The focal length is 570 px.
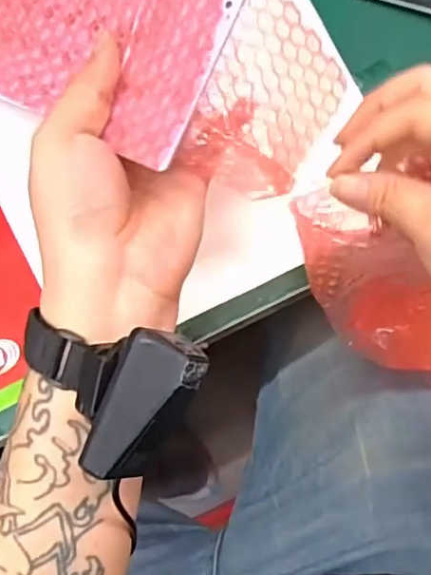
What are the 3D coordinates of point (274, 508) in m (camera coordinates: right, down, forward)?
(0.052, 0.195, 0.470)

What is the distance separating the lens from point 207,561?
0.46 m

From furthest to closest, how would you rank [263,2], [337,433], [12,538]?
[337,433]
[263,2]
[12,538]

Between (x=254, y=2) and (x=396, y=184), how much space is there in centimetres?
12.2

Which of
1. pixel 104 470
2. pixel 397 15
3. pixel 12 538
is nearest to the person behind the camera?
pixel 104 470

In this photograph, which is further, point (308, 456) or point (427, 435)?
point (308, 456)

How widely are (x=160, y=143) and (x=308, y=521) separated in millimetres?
329

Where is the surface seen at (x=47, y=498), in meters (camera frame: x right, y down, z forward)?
(-0.082, 0.104, 0.273)

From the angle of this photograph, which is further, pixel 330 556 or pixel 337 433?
pixel 337 433

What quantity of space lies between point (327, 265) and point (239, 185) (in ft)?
0.23

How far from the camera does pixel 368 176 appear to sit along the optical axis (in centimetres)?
28.7

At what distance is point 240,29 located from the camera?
32.2 cm

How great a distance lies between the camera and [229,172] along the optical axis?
1.033 feet

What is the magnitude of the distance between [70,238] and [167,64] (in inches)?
3.37

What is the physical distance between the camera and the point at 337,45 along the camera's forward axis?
0.43m

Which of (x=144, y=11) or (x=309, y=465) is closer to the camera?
(x=144, y=11)

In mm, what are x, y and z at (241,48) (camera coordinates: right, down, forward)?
(15, -119, 323)

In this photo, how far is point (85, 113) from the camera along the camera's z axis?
279 mm

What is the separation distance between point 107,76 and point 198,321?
14.8 centimetres

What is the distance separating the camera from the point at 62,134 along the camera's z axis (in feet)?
0.90

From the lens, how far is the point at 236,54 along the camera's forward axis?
322mm

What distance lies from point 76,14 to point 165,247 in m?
0.14

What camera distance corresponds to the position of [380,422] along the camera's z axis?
0.46 metres
